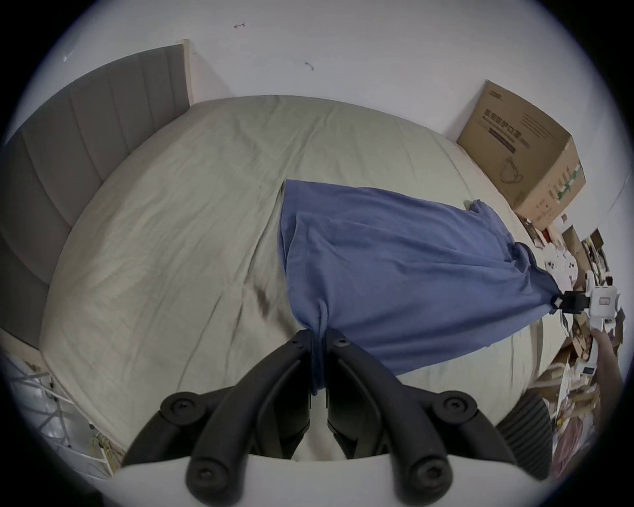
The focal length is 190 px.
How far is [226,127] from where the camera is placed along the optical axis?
1.354 feet

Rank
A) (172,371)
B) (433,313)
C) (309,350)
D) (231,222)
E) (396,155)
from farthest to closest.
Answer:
1. (396,155)
2. (231,222)
3. (433,313)
4. (172,371)
5. (309,350)

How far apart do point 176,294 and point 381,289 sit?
0.799ft

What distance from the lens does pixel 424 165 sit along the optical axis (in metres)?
0.437

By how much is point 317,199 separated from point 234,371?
0.253 m

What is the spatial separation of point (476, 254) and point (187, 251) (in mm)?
460

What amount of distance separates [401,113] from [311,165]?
826 millimetres

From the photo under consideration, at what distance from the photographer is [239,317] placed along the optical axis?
18.1cm

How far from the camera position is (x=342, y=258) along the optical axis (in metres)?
0.223

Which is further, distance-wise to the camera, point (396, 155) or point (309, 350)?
point (396, 155)

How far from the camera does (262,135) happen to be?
0.392 meters

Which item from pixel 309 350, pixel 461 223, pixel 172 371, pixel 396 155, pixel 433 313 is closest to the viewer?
pixel 309 350

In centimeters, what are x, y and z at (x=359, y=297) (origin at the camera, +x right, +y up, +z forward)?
(4.6, -4.7, 19.8)

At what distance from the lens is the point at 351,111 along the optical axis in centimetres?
62.0

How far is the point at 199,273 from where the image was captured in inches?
7.81

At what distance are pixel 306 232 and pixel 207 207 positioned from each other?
0.161m

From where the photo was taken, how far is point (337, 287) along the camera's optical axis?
0.199 m

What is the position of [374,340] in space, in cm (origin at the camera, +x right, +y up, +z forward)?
(6.0, -9.0, 17.6)

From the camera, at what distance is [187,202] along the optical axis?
0.251 m

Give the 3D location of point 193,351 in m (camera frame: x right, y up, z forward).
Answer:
(-0.131, -0.102, 0.152)

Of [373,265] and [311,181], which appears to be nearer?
[373,265]

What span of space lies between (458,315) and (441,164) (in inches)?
20.54

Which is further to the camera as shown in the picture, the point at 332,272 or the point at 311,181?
the point at 311,181
